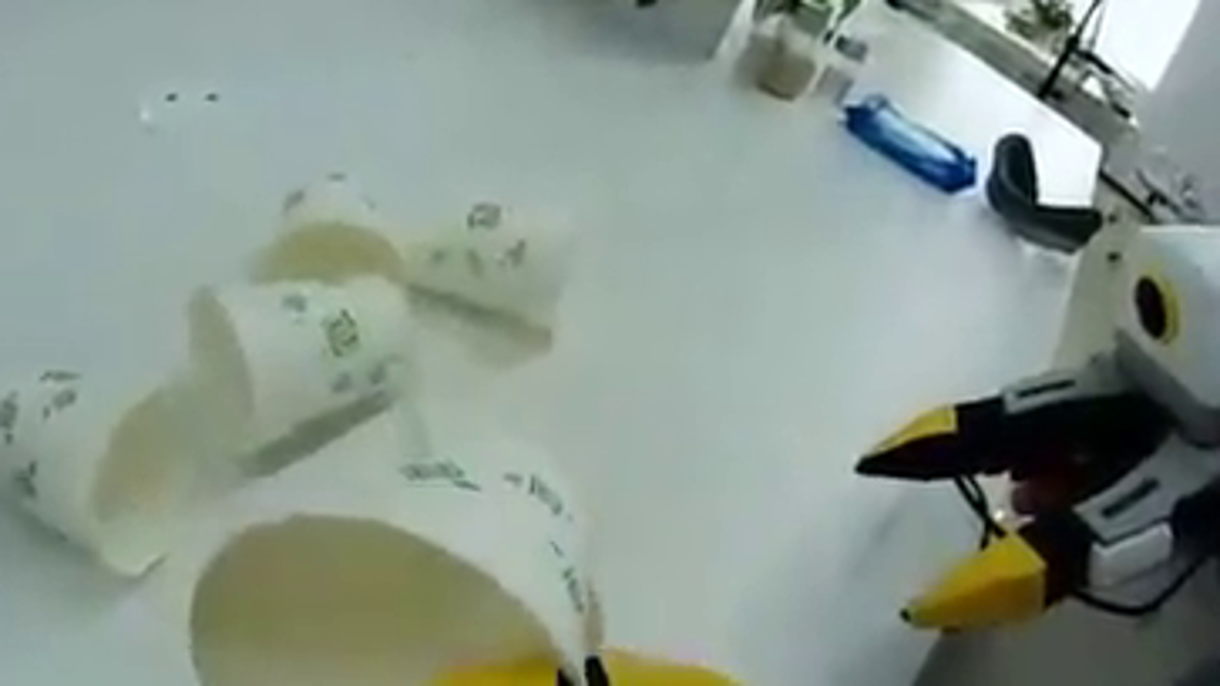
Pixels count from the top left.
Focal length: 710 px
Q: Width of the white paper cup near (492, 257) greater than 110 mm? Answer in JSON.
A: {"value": false}
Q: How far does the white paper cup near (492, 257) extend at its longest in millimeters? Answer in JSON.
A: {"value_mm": 76}
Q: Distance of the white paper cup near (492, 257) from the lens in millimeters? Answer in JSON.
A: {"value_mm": 355}
